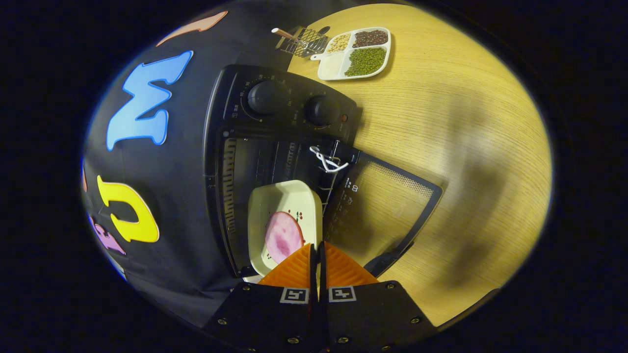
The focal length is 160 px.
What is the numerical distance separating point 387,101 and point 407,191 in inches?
5.38

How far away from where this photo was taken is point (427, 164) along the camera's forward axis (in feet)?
0.469

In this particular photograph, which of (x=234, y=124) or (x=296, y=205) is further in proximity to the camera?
(x=296, y=205)

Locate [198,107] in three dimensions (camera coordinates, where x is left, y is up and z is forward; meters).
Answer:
(0.309, 0.217, 0.285)

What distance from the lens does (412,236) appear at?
0.391 ft

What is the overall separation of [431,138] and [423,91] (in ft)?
0.224

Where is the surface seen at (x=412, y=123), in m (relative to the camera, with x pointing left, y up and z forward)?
(-0.115, 0.075, 0.149)

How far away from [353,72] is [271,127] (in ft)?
0.563

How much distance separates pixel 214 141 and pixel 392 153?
0.646ft

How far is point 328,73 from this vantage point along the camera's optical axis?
0.224m

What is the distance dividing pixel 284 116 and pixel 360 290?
16.7 cm

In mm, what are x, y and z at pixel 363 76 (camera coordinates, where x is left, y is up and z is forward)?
(-67, 164, 167)

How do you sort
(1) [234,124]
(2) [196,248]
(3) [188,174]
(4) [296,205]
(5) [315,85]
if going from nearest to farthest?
(1) [234,124], (5) [315,85], (4) [296,205], (3) [188,174], (2) [196,248]

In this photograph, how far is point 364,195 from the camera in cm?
17.1

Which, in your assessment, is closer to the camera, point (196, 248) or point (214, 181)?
point (214, 181)

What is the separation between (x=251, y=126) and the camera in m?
0.128

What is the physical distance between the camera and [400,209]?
0.134 metres

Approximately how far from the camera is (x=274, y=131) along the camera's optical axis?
14.4cm

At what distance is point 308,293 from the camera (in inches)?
2.42

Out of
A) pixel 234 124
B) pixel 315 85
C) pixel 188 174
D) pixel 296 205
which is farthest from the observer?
pixel 188 174

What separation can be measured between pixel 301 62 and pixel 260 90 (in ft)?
1.056

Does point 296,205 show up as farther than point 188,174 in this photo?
No

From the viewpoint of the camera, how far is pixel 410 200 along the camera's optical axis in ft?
0.415
